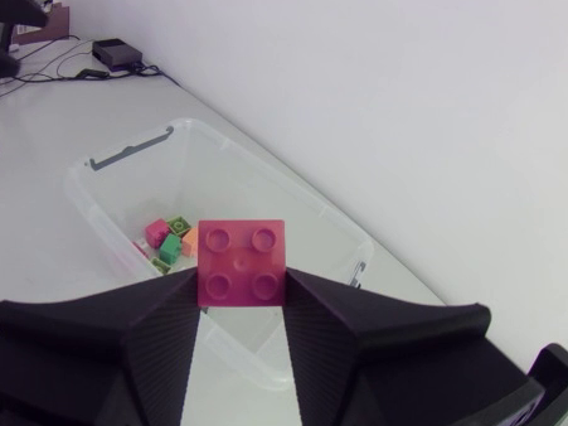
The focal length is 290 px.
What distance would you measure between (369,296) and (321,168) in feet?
1.867

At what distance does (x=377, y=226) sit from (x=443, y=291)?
0.705ft

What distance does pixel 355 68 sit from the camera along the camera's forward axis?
475 mm

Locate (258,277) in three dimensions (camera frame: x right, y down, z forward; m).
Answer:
(-0.009, 0.023, 0.099)

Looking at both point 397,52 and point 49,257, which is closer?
point 49,257

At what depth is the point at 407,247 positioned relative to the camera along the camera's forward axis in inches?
22.09

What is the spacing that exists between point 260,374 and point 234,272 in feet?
0.374

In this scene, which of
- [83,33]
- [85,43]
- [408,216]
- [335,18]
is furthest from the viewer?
[83,33]

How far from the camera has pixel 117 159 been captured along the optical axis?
0.276 m

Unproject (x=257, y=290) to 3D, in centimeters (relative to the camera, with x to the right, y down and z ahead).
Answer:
(-0.9, 2.8, 9.9)

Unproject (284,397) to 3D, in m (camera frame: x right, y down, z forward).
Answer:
(0.008, 0.237, 0.314)

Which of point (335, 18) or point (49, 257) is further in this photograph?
point (335, 18)

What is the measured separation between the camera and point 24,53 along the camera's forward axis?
0.684 metres

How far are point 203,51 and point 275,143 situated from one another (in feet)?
1.119

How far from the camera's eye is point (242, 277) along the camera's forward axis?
0.327ft

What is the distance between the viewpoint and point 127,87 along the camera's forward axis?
27.28 inches

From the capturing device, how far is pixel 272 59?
22.45 inches

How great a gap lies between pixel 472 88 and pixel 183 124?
0.451 m

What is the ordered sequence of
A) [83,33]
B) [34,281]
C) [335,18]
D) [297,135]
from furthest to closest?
1. [83,33]
2. [297,135]
3. [335,18]
4. [34,281]

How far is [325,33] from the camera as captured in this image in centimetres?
47.4

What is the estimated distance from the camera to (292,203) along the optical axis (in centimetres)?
32.6

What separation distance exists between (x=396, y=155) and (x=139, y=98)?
0.657 metres

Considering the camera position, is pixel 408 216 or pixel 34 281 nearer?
pixel 34 281
